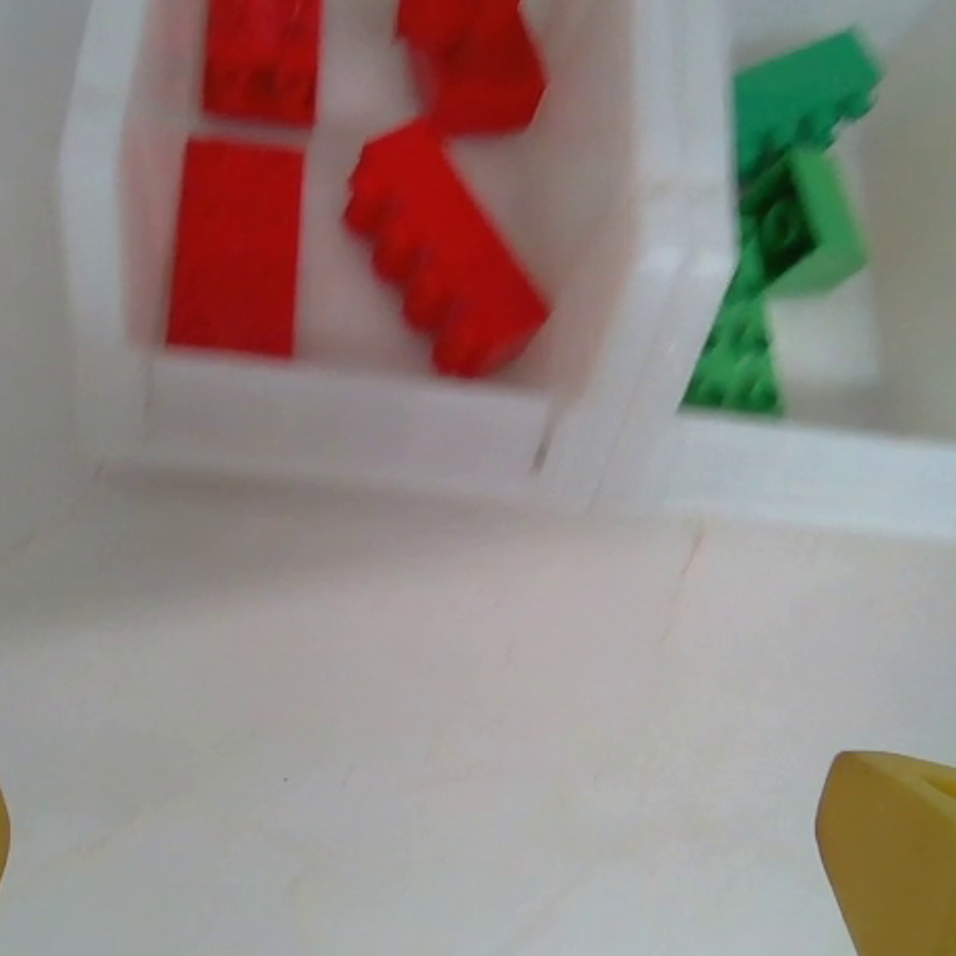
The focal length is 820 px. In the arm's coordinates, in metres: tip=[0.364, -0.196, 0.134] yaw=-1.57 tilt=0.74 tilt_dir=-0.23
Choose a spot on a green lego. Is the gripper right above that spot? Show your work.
Green lego: at (793, 102)
Spot straight below the gripper: (316, 757)
Error right in the picture: about 0.133 m
Error up in the picture: about 0.182 m
Picture right, in the arm's axes = (cos(yaw), sin(yaw)) = (cos(-1.57), sin(-1.57)) = (0.001, -1.000)
Picture up, in the arm's axes = (-sin(yaw), cos(yaw)) = (1.000, 0.001)
Move = error right * picture right + error up * picture up = 0.133 * (0.001, -1.000) + 0.182 * (1.000, 0.001) = (0.182, -0.133) m
New position = tip + move = (0.364, -0.196) + (0.182, -0.133) = (0.546, -0.329) m
Length of the move = sqrt(0.182^2 + (-0.133)^2) = 0.225 m
Lined up (within 0.02 m)? 0.225 >= 0.02, so no
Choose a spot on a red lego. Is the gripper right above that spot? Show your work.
Red lego: at (470, 294)
Spot straight below the gripper: (316, 757)
Error right in the picture: about 0.034 m
Error up in the picture: about 0.114 m
Picture right, in the arm's axes = (cos(yaw), sin(yaw)) = (cos(-1.57), sin(-1.57)) = (0.001, -1.000)
Picture up, in the arm's axes = (-sin(yaw), cos(yaw)) = (1.000, 0.001)
Move = error right * picture right + error up * picture up = 0.034 * (0.001, -1.000) + 0.114 * (1.000, 0.001) = (0.114, -0.034) m
New position = tip + move = (0.364, -0.196) + (0.114, -0.034) = (0.478, -0.230) m
Length of the move = sqrt(0.114^2 + (-0.034)^2) = 0.119 m
Lined up (within 0.02 m)? 0.119 >= 0.02, so no
